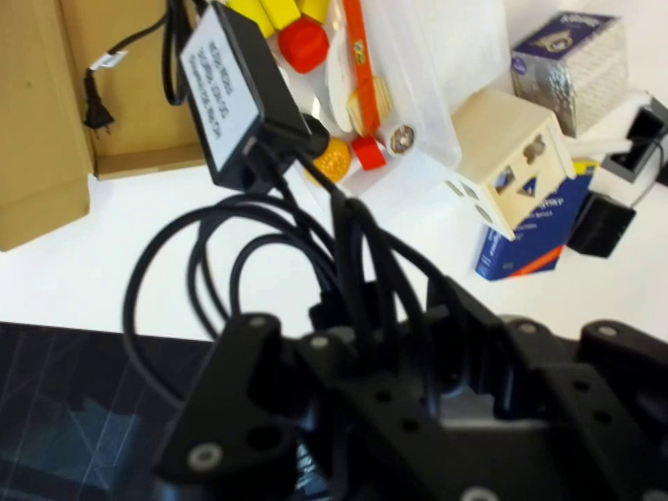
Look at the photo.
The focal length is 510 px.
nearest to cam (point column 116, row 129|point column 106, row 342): Point column 116, row 129
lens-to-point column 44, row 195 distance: 0.528 m
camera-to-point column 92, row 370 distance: 1.697 m
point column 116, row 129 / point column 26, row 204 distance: 0.125 m
